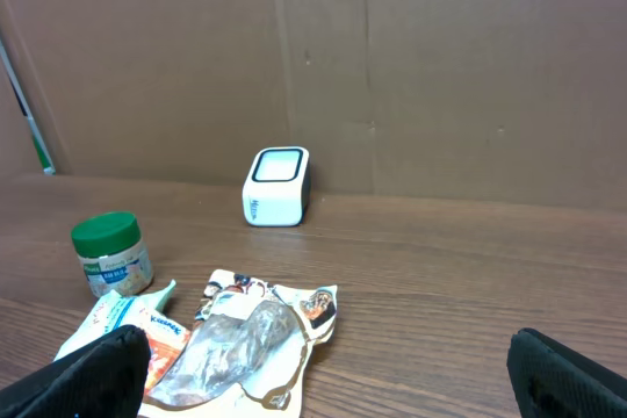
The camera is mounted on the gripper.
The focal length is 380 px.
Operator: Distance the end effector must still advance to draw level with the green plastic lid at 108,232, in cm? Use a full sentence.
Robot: Along the gripper's pointing direction, the green plastic lid at 108,232 lies ahead of the fingertips by 28.1 centimeters.
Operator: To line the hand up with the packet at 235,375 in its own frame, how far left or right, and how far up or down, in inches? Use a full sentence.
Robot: To center the packet at 235,375 on the tool axis, the gripper moves 3.0 inches left and 6.9 inches down.
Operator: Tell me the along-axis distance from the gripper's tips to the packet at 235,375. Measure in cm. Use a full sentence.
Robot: Measured along the approach axis, the fingertips are short of the packet at 235,375 by 14.3 centimeters.
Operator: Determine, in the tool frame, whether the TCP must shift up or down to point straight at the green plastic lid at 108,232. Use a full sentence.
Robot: For pointing at the green plastic lid at 108,232, the required vertical shift in the gripper's frame is down.
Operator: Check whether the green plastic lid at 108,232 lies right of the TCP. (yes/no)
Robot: no
